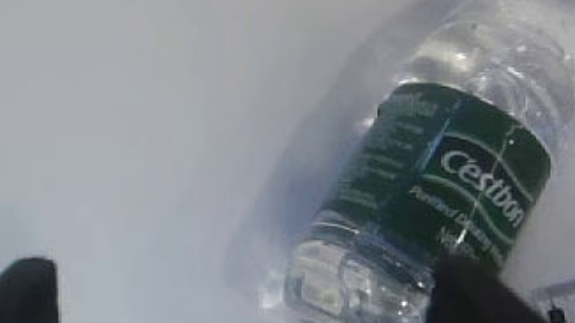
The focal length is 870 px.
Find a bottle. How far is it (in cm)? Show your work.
Location: (447, 172)
Edge pixels: (389, 95), (543, 183)
Span in the image = sqrt((543 - 389)**2 + (183 - 95)**2) = 177 px
Real span ~ 5.7 cm
Depth = focal length * real span / span in the image = 870 * 5.7 / 177 = 28.0 cm
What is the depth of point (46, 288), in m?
0.109
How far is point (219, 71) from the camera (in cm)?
35.2
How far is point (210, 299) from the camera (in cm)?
31.5
